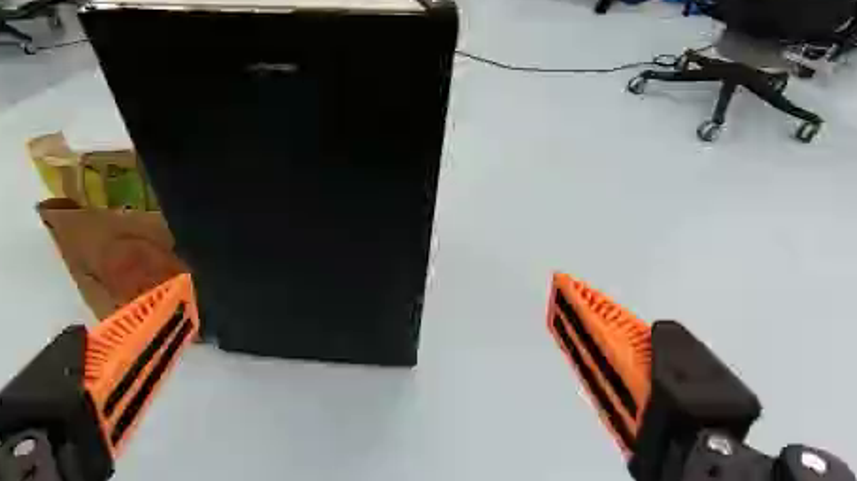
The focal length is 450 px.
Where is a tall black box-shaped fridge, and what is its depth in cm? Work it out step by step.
Pixel: (284, 168)
Edges: (128, 128), (442, 153)
Size in the image = √((442 − 128)² + (153 − 128)²) = 315 px
Real size ≈ 44.2 cm
Depth = focal length × real size / size in the image = 450 × 44.2 / 315 = 63.1 cm
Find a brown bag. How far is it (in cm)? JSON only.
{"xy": [108, 259], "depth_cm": 100.6}
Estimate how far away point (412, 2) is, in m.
0.538
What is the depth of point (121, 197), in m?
1.228
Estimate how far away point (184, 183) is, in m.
0.696
